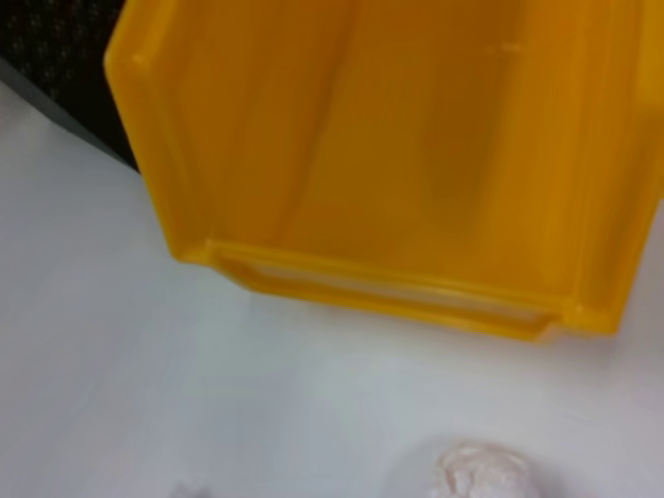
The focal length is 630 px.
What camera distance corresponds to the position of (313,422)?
24.1 cm

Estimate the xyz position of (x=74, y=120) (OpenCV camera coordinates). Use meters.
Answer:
(-0.106, -0.052, 0.255)

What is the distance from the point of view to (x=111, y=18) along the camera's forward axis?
9.34 inches

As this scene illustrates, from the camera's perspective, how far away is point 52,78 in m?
0.23

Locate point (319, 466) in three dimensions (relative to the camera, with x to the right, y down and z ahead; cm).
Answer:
(-0.7, 8.1, 23.6)

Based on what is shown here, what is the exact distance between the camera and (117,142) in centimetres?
27.3

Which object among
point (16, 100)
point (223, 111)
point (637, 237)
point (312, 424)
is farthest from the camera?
point (16, 100)

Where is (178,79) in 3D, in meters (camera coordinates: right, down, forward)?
(-0.046, -0.049, 0.180)

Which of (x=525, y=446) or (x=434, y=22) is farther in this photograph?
(x=434, y=22)

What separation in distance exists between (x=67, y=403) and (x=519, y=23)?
253 millimetres

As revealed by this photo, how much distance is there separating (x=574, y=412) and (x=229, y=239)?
0.442 ft

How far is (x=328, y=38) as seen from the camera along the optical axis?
28.0cm

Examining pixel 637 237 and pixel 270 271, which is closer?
pixel 637 237

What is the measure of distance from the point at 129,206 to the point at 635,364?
223mm

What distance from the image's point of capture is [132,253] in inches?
11.27

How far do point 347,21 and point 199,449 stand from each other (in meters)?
0.20

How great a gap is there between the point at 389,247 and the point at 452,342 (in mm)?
46

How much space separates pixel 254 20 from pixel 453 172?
10.0cm

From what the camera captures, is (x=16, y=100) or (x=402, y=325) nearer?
(x=402, y=325)

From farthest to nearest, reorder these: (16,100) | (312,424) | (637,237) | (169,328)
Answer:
(16,100) > (169,328) > (312,424) > (637,237)

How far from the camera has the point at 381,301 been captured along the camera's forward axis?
0.22 metres

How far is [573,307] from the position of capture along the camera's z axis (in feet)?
0.58

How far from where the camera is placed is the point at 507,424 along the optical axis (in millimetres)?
225
